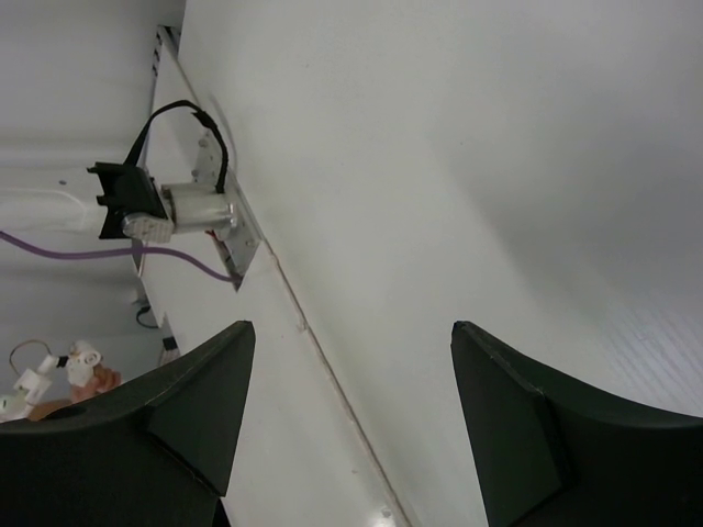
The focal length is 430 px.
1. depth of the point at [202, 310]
77.0 cm
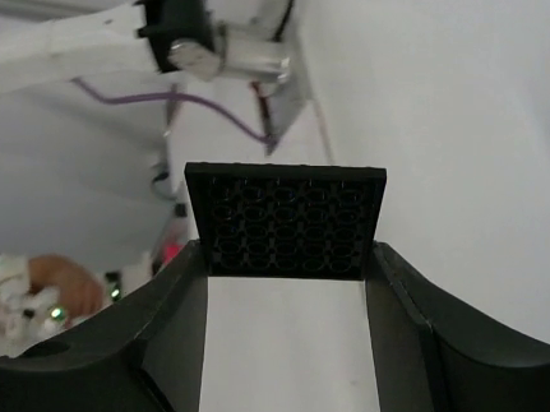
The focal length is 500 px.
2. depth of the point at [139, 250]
196.9 cm
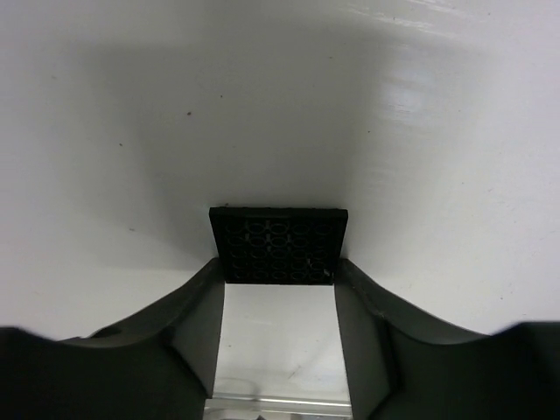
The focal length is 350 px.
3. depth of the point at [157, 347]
6.3 cm
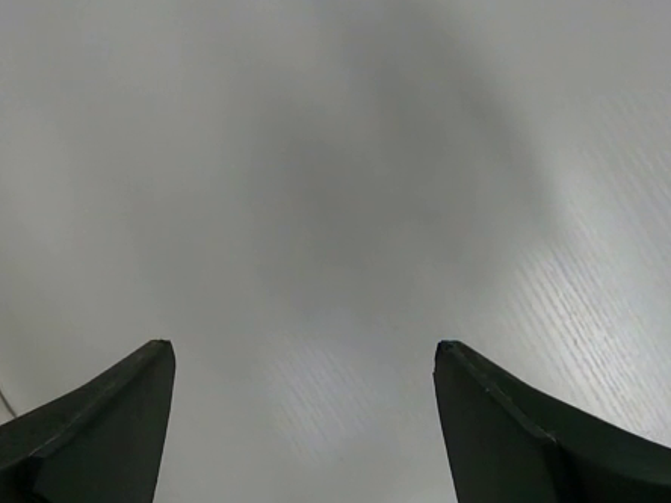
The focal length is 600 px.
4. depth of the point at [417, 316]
32.9 cm
